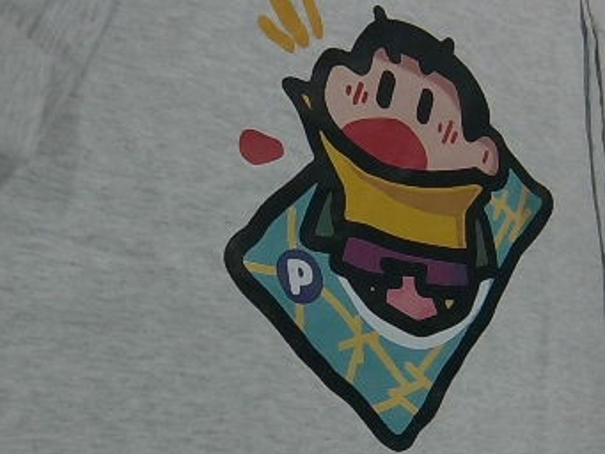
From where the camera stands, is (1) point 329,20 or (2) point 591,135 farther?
(2) point 591,135

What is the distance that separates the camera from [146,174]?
333mm

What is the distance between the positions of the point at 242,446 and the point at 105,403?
6.8 centimetres

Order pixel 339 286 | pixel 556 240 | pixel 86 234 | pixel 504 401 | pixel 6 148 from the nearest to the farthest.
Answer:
pixel 6 148, pixel 86 234, pixel 339 286, pixel 504 401, pixel 556 240

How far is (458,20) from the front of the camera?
18.00 inches

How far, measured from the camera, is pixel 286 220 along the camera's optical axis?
1.257 feet

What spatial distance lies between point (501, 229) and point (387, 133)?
9.9 cm

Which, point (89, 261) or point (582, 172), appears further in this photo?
point (582, 172)

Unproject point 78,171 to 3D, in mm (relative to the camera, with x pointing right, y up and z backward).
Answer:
(-86, 21, -315)

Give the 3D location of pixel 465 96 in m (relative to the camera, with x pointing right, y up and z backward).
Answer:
(0.090, 0.072, -0.463)

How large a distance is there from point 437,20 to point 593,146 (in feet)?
0.47

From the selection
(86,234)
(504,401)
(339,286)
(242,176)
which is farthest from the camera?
(504,401)

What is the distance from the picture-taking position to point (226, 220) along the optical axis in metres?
0.36

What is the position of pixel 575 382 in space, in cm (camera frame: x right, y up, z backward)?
(16.1, -9.2, -49.0)

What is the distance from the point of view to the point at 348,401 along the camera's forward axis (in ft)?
1.29

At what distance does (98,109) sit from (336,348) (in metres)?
0.16

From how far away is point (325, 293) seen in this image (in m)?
0.39

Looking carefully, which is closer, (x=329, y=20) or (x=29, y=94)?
(x=29, y=94)

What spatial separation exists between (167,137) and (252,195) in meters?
0.05

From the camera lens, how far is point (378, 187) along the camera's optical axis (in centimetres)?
41.9

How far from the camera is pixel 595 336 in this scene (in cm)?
50.2

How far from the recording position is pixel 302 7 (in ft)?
1.28

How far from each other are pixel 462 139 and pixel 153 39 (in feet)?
0.63
